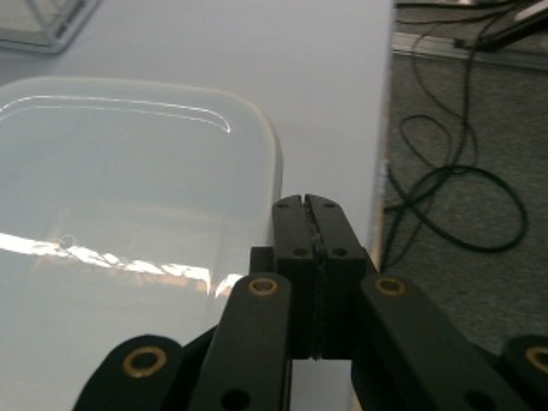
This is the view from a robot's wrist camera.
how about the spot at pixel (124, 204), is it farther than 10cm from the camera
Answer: yes
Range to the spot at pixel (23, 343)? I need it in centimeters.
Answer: 15.0cm
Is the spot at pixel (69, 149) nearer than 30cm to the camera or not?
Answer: yes
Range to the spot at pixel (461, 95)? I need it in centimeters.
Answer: 108.0cm
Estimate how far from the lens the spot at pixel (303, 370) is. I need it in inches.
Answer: 5.9in
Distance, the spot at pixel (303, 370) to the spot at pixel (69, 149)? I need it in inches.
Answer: 6.3in
